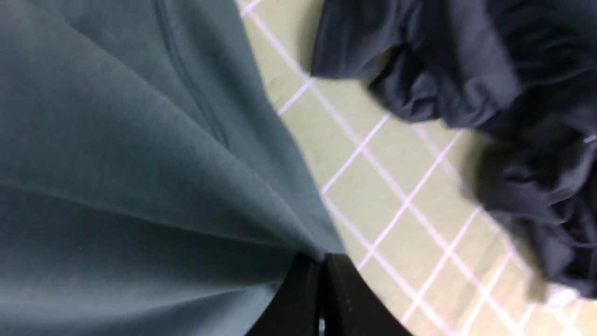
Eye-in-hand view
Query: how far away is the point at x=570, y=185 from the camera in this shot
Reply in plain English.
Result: 263mm or so.
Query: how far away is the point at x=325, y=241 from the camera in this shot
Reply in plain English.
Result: 239mm or so.
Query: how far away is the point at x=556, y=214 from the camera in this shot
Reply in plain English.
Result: 287mm or so.
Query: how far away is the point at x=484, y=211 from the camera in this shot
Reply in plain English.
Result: 305mm or so.
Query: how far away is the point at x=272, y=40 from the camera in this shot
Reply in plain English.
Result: 226mm or so.
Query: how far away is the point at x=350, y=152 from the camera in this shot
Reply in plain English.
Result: 250mm or so.
